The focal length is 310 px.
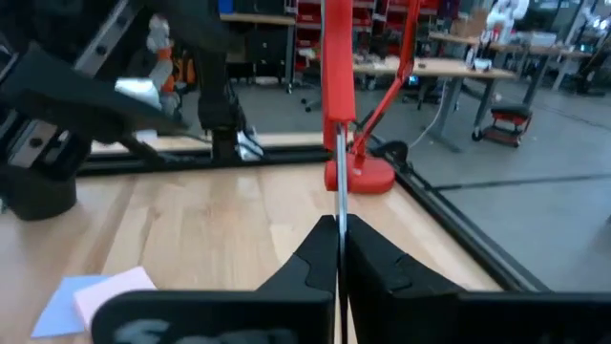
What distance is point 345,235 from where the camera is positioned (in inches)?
3.51

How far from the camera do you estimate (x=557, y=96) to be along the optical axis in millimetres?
5240

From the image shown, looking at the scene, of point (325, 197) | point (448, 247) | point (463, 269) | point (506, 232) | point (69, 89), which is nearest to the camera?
point (69, 89)

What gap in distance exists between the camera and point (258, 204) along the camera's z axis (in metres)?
0.569

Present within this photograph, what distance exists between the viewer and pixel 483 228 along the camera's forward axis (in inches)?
77.80

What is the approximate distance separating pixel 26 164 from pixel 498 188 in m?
2.844

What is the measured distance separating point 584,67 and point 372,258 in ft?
22.108

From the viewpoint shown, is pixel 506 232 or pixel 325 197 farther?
pixel 506 232

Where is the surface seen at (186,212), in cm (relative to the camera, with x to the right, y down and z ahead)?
(-20.9, 6.8, 53.4)

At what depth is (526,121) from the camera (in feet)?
10.651

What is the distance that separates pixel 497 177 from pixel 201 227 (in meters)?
2.775

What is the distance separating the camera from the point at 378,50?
119.39 inches

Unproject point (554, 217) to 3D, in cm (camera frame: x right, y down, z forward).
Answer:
(173.0, 30.7, 214.5)

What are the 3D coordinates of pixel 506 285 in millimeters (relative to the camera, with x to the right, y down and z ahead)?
(279, 156, 429)

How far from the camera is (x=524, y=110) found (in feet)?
10.596

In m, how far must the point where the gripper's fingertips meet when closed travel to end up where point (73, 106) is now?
0.139

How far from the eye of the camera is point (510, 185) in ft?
8.202

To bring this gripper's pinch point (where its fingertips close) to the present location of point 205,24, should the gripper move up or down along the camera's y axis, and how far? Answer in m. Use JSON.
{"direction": "up", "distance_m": 0.094}

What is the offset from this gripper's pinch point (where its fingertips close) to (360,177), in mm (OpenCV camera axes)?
(99, -11, 528)

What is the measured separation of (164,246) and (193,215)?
0.080 m

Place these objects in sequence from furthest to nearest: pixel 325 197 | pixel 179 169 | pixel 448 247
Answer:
1. pixel 179 169
2. pixel 325 197
3. pixel 448 247

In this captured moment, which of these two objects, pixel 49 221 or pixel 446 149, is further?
pixel 446 149

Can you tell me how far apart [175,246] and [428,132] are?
3.317m

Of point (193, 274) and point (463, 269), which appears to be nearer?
point (193, 274)

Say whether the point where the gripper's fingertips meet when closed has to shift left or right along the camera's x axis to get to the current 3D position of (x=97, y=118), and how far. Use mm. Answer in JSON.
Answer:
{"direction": "left", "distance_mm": 119}

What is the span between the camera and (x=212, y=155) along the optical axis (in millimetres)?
676

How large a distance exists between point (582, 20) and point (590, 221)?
4.035m
